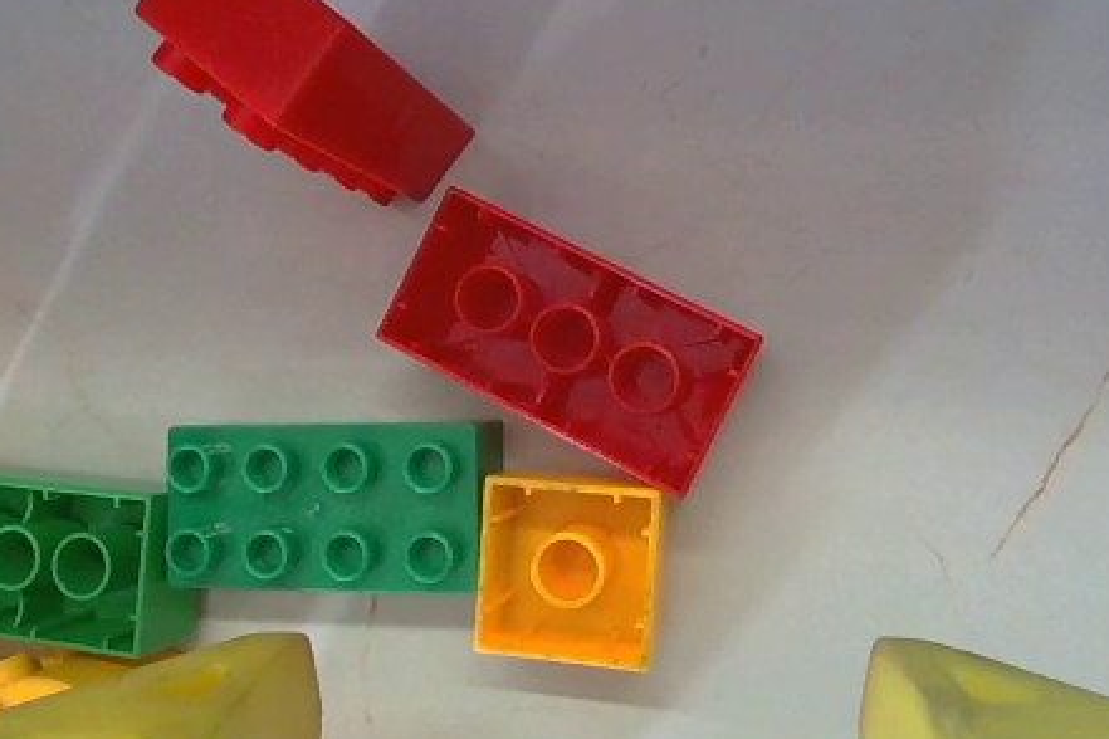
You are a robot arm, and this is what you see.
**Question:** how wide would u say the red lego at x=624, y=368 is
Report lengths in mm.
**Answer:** 31 mm

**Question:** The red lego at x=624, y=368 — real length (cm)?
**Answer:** 6.3 cm

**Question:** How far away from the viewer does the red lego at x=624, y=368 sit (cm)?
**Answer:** 17.7 cm

